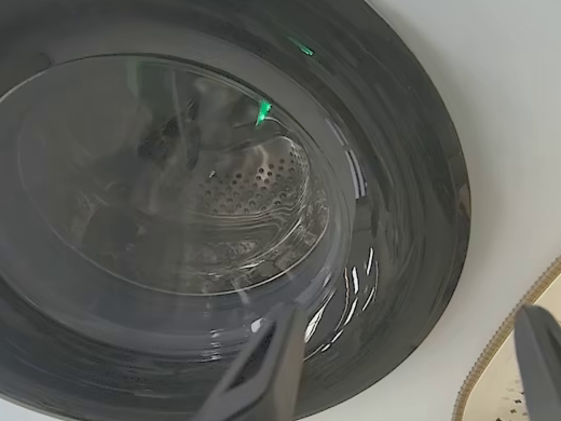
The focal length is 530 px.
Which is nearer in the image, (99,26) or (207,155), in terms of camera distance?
(99,26)

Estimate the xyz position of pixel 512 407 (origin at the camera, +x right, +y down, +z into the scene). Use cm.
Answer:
(23.8, 20.5, 51.5)

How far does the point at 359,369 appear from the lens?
20.04 inches

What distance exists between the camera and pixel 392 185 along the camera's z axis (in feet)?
1.301

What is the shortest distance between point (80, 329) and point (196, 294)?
105 millimetres

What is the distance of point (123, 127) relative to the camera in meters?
0.451

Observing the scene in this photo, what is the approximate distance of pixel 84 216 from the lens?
0.499 meters

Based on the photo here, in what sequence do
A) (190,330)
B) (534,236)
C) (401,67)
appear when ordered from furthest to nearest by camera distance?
(190,330) → (534,236) → (401,67)

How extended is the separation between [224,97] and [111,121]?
0.291 feet

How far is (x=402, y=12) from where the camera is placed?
361 millimetres

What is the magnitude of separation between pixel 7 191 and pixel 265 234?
0.671 feet

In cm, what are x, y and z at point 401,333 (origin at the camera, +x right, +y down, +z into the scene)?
(11.0, 11.3, 47.8)

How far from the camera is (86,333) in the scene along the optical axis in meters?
0.530

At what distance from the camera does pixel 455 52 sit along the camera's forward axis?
37.4cm

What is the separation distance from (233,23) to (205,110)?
0.104 metres

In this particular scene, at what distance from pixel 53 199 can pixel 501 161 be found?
368 mm

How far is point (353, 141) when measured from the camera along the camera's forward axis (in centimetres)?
39.0

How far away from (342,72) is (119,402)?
38.7 centimetres

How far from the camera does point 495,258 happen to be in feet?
1.558

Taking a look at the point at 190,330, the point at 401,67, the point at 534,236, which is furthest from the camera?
the point at 190,330

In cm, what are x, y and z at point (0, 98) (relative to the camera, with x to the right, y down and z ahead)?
(-18.1, -7.3, 39.7)

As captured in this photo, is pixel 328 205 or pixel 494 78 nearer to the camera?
pixel 494 78

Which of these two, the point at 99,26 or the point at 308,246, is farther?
the point at 308,246
